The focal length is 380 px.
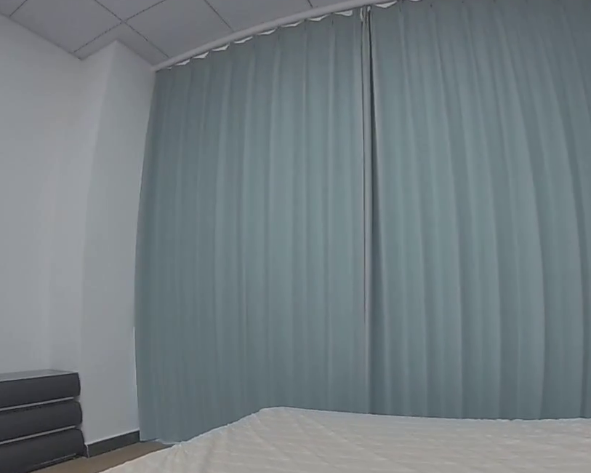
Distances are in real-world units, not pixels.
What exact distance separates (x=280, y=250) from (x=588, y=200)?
1.726 meters

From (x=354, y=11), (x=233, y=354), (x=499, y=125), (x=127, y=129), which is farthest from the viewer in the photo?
(x=127, y=129)

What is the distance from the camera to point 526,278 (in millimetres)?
1677

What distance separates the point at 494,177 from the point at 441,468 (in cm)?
155.1

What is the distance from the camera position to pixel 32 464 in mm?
1669

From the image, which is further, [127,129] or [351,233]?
[127,129]

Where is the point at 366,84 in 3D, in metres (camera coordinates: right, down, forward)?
(0.404, -0.936, 2.289)

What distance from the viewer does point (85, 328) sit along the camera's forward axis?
2238 mm

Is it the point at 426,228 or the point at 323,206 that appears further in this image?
the point at 323,206

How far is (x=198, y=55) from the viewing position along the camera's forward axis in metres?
2.955

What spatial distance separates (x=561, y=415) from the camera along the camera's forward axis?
1.435 metres

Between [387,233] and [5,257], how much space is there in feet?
7.761

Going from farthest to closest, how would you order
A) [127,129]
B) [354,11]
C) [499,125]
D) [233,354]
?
1. [127,129]
2. [354,11]
3. [233,354]
4. [499,125]

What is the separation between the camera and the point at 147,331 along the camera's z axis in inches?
100.09

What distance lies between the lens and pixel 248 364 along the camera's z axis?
2183 millimetres

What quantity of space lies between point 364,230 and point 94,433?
2.123 metres

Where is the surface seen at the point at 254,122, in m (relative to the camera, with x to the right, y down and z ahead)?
(-0.273, -0.754, 2.554)

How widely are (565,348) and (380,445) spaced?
46.29 inches

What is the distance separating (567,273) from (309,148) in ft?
5.269

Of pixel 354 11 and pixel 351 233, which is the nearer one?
pixel 351 233

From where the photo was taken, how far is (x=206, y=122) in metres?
2.729

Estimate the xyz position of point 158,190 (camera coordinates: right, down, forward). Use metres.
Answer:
(-0.996, -0.358, 2.774)

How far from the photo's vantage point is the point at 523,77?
192.5 centimetres
